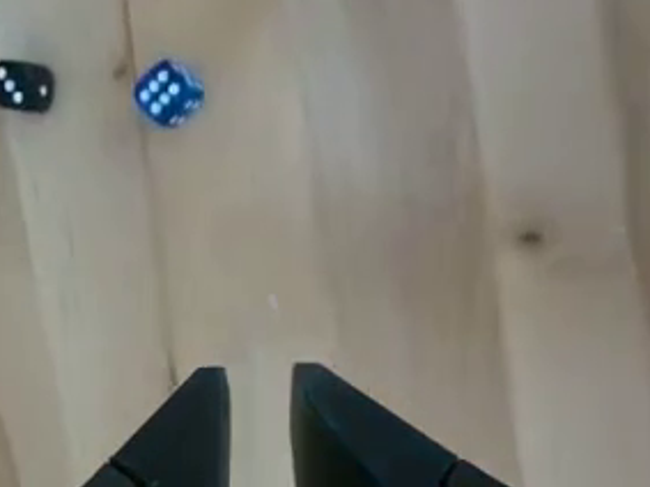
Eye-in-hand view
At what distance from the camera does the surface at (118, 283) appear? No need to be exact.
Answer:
9in
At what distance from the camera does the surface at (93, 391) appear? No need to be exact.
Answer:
9in
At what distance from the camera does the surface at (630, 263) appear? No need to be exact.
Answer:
8in
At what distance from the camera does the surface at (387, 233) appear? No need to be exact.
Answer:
8in
